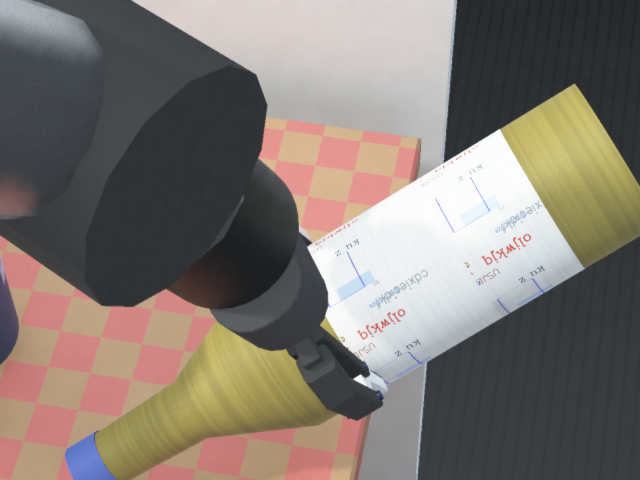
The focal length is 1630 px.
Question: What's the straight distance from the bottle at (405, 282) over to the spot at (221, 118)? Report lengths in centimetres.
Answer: 24.0

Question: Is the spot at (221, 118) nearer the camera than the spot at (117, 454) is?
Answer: yes

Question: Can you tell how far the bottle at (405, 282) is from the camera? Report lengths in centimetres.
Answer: 73.6

